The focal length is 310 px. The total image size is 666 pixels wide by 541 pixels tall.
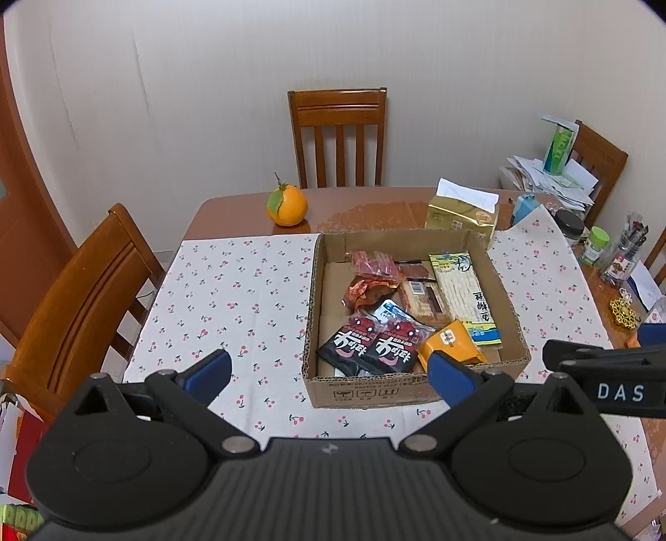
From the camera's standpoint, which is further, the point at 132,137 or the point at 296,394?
the point at 132,137

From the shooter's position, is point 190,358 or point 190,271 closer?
point 190,358

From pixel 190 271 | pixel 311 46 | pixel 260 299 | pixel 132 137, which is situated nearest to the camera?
pixel 260 299

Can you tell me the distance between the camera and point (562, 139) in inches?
34.78

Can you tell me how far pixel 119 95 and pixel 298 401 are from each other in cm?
148.5

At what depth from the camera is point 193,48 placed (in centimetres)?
89.8

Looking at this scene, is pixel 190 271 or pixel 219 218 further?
pixel 219 218

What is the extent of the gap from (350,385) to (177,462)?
0.867 ft

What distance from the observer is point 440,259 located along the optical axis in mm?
471

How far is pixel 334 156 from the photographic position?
124.0 cm

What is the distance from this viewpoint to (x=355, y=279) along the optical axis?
1.432 feet

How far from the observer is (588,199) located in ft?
3.053

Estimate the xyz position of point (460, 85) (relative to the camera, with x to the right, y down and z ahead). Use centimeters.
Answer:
(55.1, -81.8, 103.4)

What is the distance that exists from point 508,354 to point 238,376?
34.6 centimetres

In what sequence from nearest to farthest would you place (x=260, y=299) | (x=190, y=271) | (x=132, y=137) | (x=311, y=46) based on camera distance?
(x=260, y=299), (x=190, y=271), (x=311, y=46), (x=132, y=137)

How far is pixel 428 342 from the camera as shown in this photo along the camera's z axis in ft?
1.144

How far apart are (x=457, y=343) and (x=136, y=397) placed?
0.338 m

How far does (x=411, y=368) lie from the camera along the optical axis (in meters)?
0.329

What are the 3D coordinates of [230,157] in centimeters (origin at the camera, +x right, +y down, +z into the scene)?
(-44.6, -55.2, 127.6)

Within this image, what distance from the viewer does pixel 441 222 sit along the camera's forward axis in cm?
54.8

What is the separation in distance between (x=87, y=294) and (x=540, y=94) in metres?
1.745

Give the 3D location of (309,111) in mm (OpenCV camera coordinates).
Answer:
(-76, -654, 1079)

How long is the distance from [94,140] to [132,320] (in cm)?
126.3
